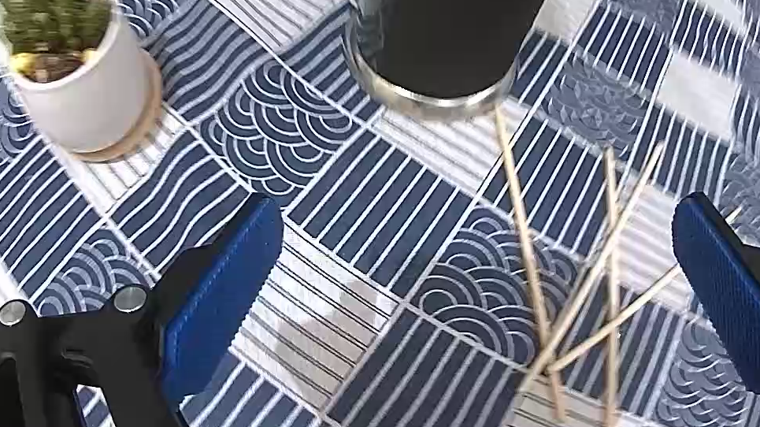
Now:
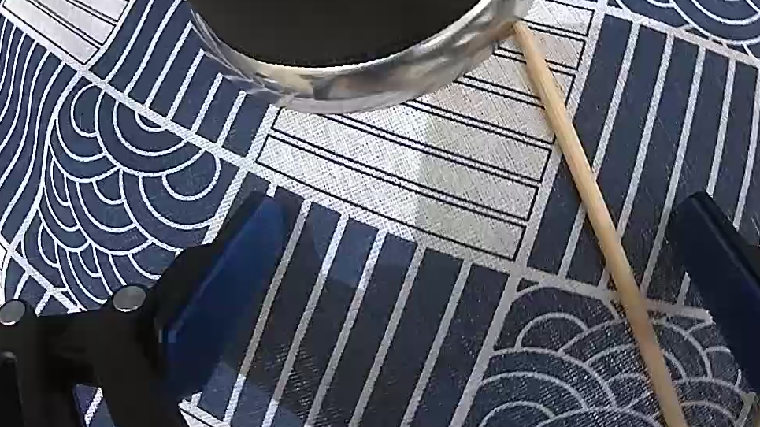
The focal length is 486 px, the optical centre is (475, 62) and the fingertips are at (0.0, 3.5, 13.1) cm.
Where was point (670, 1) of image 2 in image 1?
[565, 116]
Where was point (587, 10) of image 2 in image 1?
[526, 110]
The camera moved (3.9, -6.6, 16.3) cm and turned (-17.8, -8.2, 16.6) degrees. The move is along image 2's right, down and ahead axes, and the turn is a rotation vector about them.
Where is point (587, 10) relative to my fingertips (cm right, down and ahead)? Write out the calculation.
In image 1: (526, 110)
Lens distortion: small
With the camera's turn undone = (526, 110) rotated by (17.8, 8.2, -16.6) degrees = (589, -70)
Disparity in y = -70 - 10 = -80 px
Pixels from centre = -70 - 62 = -132 px
Depth = (focal length · move down - pixels from centre · move ahead) / disparity = (486 · (-6.6) - (-132) · 16.3) / (-80) = (-3207.6 - (-2151.6)) / (-80) = -1056 / (-80) = 13.2 cm
Right of the camera = (x - centre x) · depth / focal length = (587 - 475) · 13.2 / 486 = 3.0 cm
Down from the camera = (y - centre y) · depth / focal length = (10 - 62) · 13.2 / 486 = -1.4 cm
From the fingertips = (right, down, depth) - fingertips = (3.0, -1.4, 13.2) - (0.0, 3.5, 13.1) = (3.0, -4.9, 0.1) cm
Would the fingertips close on that exact spot? no
